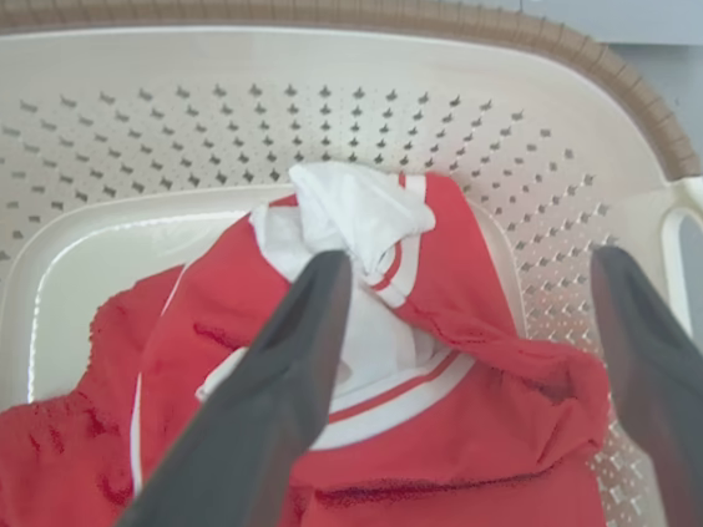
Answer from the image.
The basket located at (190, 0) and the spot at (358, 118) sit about 8.1 centimeters from each other.
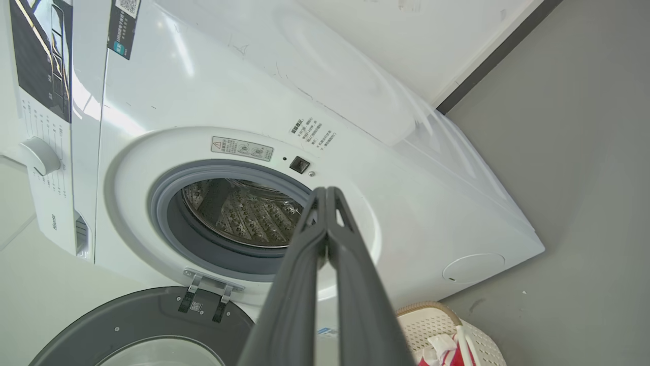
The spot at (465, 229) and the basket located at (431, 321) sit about 21.5 centimeters from each other.
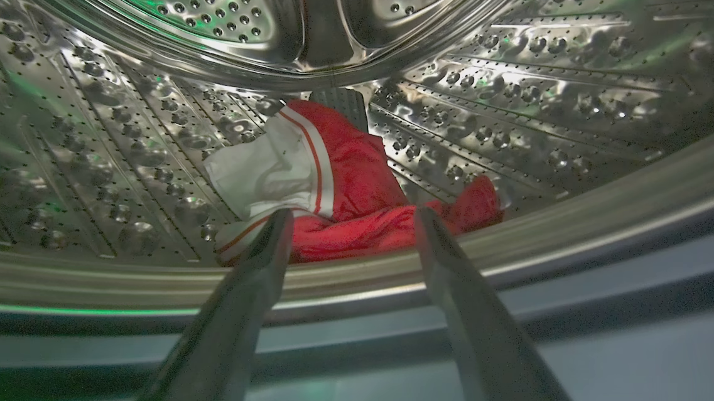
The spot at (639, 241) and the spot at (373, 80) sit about 32.5 centimeters from each other.
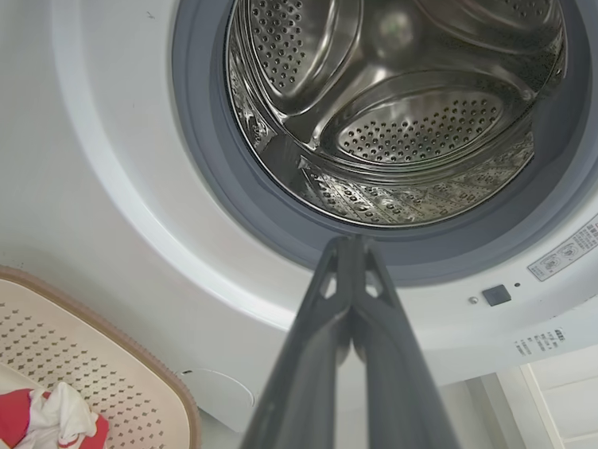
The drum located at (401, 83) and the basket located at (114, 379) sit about 57.8 centimeters from each other.
